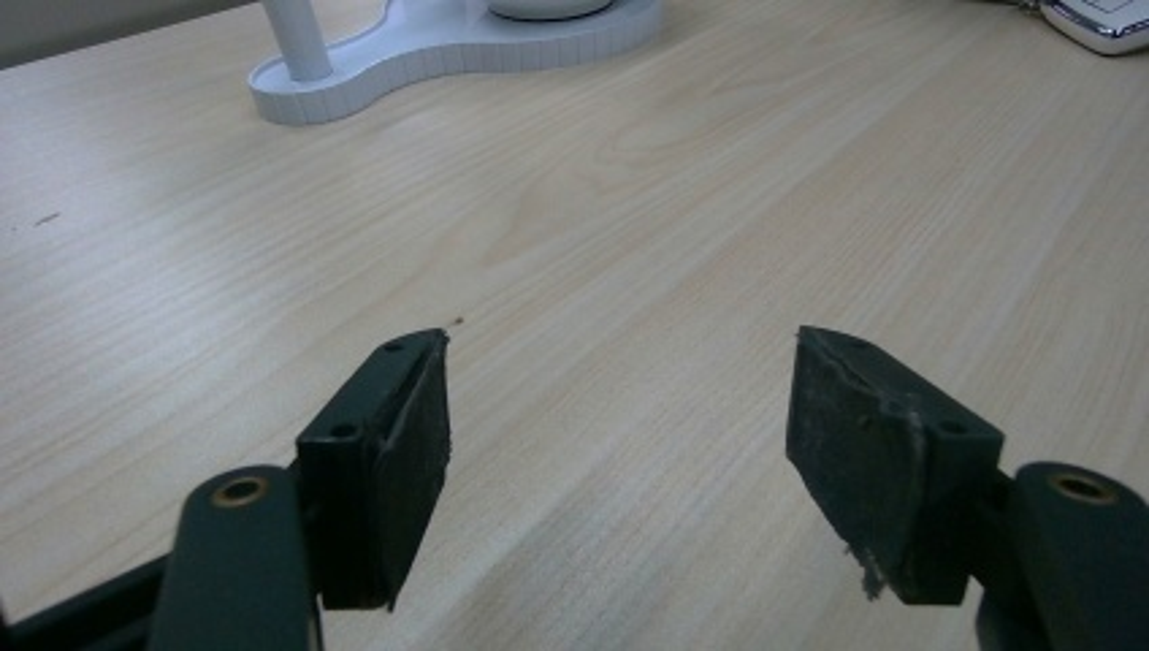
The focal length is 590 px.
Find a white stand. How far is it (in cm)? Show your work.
Pixel: (437, 36)
Edges: (269, 62), (594, 62)
Size in the image = 594 − 269 = 325 px
Real size ≈ 16.4 cm
Depth = focal length × real size ÷ size in the image = 590 × 16.4 ÷ 325 = 29.8 cm
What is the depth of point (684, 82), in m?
0.289
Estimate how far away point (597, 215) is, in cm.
21.2
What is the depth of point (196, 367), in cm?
16.6
